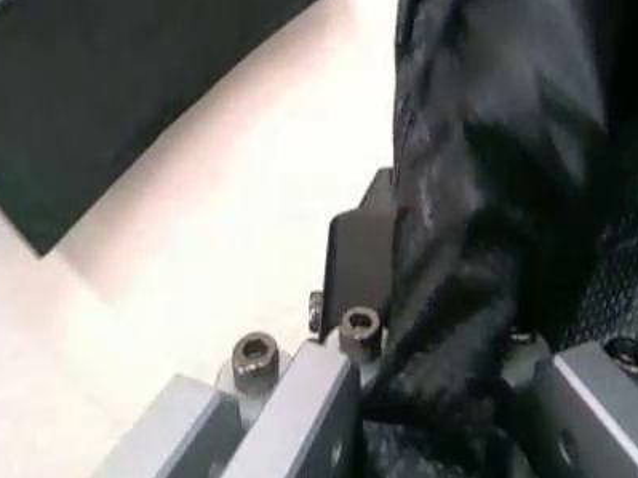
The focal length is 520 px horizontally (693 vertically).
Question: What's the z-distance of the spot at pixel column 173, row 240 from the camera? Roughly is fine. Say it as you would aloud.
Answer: Forty-nine centimetres

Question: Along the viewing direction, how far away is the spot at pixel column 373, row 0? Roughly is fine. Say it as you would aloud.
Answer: Fifty-one centimetres

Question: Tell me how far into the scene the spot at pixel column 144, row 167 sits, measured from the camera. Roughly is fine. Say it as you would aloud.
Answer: Forty-five centimetres

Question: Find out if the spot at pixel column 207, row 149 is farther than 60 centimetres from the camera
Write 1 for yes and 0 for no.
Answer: 0

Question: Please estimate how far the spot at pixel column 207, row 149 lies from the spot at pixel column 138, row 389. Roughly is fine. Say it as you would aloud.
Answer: Nineteen centimetres

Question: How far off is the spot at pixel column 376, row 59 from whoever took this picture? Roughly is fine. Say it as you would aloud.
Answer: Fifty-three centimetres

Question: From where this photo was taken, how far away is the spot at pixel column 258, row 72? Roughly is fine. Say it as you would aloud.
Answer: Forty-seven centimetres

